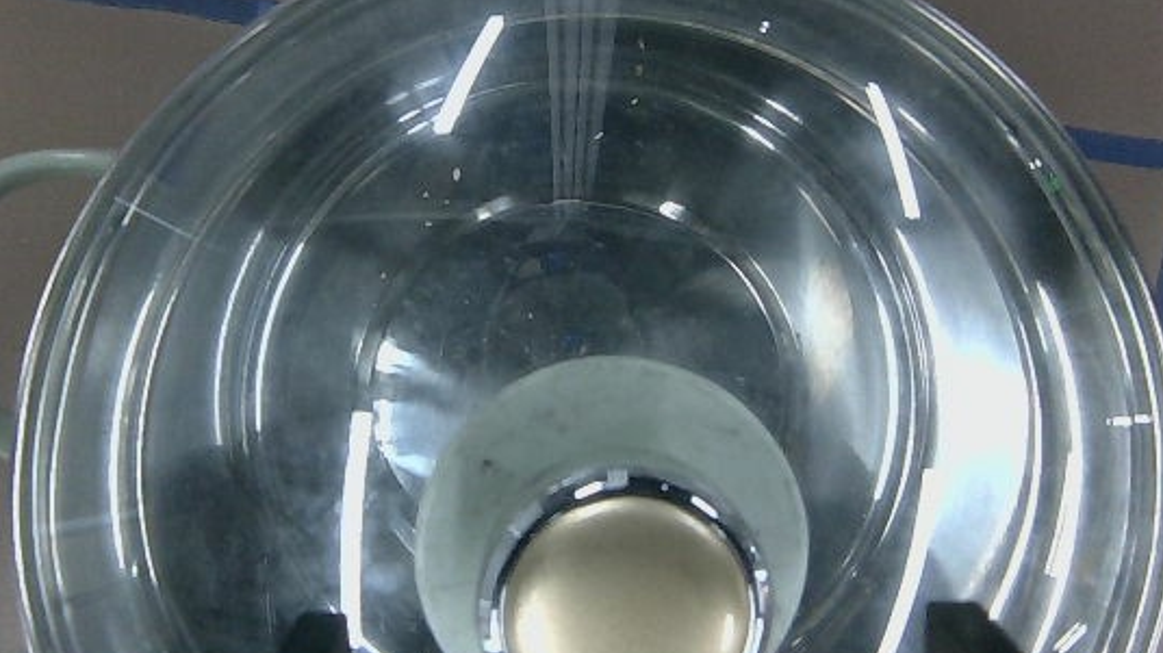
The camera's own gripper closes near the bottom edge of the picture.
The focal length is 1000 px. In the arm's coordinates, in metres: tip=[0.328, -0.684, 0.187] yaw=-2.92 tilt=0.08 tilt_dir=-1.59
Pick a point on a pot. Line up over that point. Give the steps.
Pot: at (565, 387)
Where the gripper would land: (634, 639)
Error right in the picture ≈ -0.010 m
Error up in the picture ≈ 0.039 m
Picture right, in the arm's axes = (cos(yaw), sin(yaw)) = (cos(-2.92), sin(-2.92)) = (-0.976, -0.220)
Picture up, in the arm's axes = (-sin(yaw), cos(yaw)) = (0.220, -0.976)
Move = error right * picture right + error up * picture up = -0.010 * (-0.976, -0.220) + 0.039 * (0.220, -0.976) = (0.018, -0.036) m
New position = tip + move = (0.328, -0.684) + (0.018, -0.036) = (0.346, -0.720) m
Length of the move = sqrt(0.018^2 + (-0.036)^2) = 0.040 m
Lined up before moving (within 0.02 m)? 0.040 >= 0.02, so no
